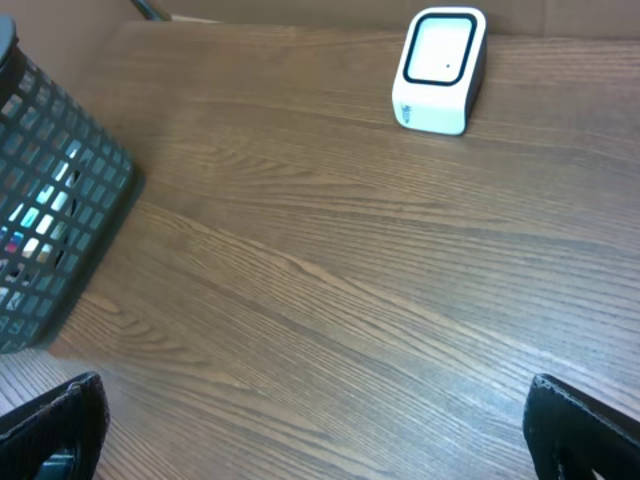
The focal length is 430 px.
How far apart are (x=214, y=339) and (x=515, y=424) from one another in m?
0.353

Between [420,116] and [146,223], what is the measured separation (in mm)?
447

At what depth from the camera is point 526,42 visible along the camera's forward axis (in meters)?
0.548

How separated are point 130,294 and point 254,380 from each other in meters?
0.256

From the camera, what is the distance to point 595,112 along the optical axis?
1.572ft

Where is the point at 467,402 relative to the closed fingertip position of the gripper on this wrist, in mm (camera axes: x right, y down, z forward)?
(143, 121, 322)

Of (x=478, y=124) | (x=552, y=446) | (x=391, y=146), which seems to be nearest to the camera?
(x=552, y=446)

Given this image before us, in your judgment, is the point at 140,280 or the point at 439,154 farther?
the point at 140,280

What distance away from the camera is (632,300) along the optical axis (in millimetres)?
398

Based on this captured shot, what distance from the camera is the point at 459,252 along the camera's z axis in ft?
1.561

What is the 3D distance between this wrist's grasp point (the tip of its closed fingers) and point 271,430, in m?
0.425

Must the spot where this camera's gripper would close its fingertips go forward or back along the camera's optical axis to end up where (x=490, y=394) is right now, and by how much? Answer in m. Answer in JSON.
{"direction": "forward", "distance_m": 0.317}

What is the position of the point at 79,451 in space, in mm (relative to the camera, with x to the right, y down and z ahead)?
(-48, 42, 84)

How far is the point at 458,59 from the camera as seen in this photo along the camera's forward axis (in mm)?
487

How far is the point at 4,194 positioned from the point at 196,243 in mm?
242

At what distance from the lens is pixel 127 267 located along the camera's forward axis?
0.660 meters

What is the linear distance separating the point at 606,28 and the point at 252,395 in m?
0.591

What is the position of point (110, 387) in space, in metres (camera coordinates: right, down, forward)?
(-0.287, 0.202, 0.585)

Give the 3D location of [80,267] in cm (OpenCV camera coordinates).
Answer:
(-36.4, 4.2, 65.0)

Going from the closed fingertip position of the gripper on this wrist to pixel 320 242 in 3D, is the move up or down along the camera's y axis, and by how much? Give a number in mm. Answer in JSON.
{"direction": "up", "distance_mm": 32}

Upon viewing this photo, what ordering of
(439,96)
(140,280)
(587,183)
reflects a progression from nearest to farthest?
(587,183)
(439,96)
(140,280)

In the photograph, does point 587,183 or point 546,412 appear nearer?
point 546,412

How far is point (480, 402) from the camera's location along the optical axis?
413 millimetres

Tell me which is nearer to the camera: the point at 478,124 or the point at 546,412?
the point at 546,412

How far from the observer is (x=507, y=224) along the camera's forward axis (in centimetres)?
46.8

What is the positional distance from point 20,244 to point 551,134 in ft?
2.198

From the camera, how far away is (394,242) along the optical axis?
1.672ft
